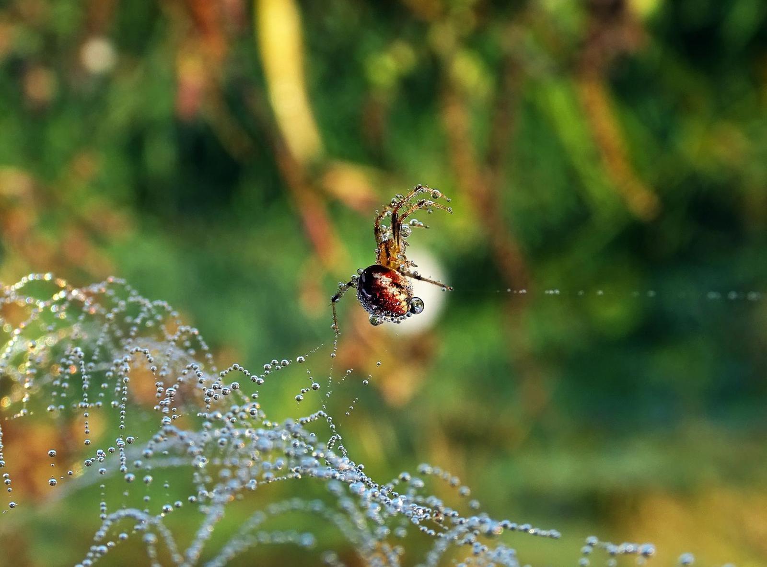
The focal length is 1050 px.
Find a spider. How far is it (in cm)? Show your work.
Position in the image: (392, 262)
Endpoints: (370, 322), (421, 186)
Size in pixels = √((421 - 370)² + (322 - 186)²) = 145 px
Actual size ≈ 1.1 cm
Depth = focal length × actual size / size in pixels = 1050 × 1.1 / 145 = 8.0 cm
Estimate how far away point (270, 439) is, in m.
0.097
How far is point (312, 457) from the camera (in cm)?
10.0
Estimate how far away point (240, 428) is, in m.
0.098
